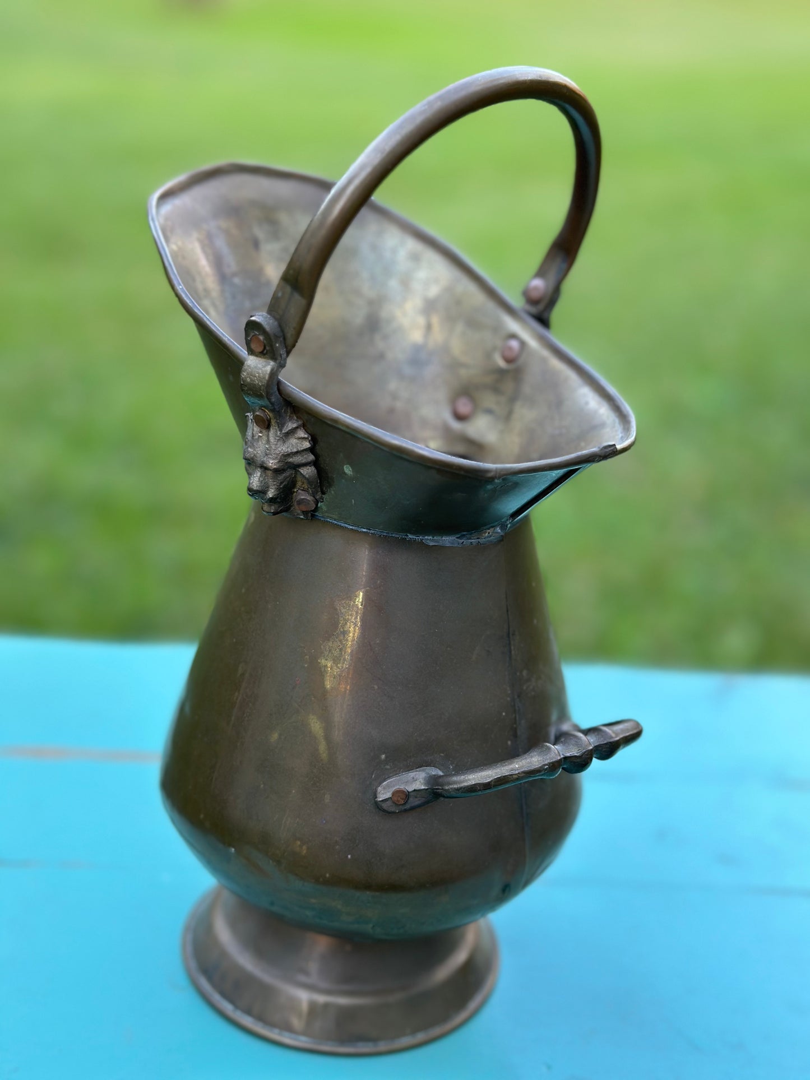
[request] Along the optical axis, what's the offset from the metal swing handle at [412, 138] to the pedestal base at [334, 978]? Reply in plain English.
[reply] The gap is 13 cm.
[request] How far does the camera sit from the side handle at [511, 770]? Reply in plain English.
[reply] Around 72 cm.
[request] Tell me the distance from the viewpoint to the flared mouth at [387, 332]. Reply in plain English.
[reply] 85 cm.
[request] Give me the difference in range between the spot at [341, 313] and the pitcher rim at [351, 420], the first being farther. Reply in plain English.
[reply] Roughly 17 cm.
